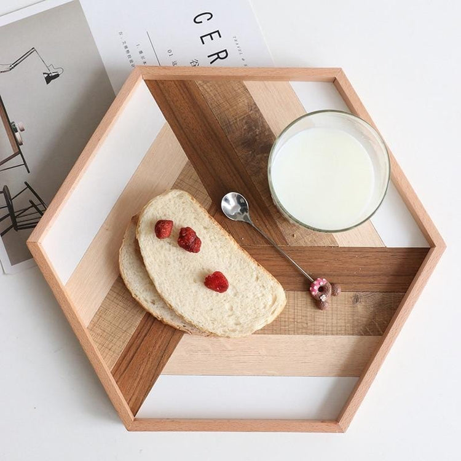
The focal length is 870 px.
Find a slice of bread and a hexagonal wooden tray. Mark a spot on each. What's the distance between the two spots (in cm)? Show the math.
Slice of bread: pixel (194, 267), depth ~ 69.7 cm
Hexagonal wooden tray: pixel (212, 168), depth ~ 70.9 cm
Offset across the image ~ 8.1 cm
Depth offset = 70.9 - 69.7 = 1.2 cm
Distance = sqrt(offset across the image**2 + depth offset**2) = sqrt(8.1**2 + 1.2**2) = 8.2 cm
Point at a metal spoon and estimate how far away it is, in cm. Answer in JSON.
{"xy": [243, 214], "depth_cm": 70.5}
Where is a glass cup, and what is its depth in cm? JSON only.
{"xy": [364, 153], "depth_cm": 68.7}
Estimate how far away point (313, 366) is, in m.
0.70
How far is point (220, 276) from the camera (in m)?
0.69
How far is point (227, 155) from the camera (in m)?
0.71
